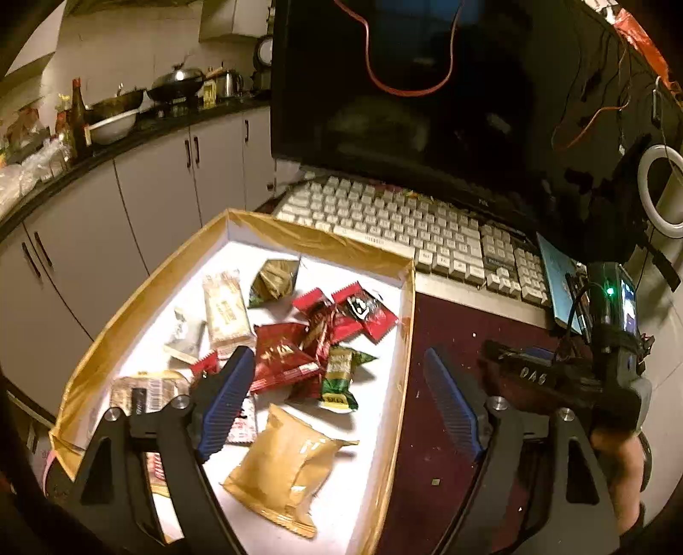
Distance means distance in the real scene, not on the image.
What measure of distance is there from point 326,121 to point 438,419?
398 mm

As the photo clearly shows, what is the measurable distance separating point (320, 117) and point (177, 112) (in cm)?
96.2

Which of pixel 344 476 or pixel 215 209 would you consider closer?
pixel 344 476

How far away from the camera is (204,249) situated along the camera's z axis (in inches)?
10.40

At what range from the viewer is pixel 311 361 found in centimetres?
17.5

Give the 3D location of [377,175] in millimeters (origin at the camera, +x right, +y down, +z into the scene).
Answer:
(61, -168, 385)

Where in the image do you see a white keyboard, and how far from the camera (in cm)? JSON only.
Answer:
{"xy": [410, 226], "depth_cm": 33.7}

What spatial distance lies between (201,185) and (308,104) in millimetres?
934

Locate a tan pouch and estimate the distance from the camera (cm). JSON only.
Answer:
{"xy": [280, 463], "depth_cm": 12.2}

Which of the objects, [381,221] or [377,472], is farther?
[381,221]

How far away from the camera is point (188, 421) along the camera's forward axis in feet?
0.205

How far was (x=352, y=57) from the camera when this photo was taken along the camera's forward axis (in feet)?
0.834

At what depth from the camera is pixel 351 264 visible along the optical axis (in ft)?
0.961

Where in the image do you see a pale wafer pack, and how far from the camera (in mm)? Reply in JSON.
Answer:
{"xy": [226, 310], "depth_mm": 220}

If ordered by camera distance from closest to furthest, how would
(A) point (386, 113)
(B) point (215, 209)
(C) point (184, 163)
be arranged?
(A) point (386, 113), (C) point (184, 163), (B) point (215, 209)

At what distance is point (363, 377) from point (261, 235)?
19.4cm

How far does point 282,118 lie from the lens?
347 millimetres

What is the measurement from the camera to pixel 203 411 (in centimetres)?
6.6

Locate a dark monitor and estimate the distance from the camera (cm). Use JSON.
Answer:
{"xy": [427, 85], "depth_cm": 25.8}

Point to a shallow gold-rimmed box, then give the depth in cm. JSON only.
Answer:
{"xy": [404, 342], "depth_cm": 20.2}

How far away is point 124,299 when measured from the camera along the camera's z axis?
0.775 meters

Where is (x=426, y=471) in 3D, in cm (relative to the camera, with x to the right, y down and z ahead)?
(6.5, 14.1, 15.2)
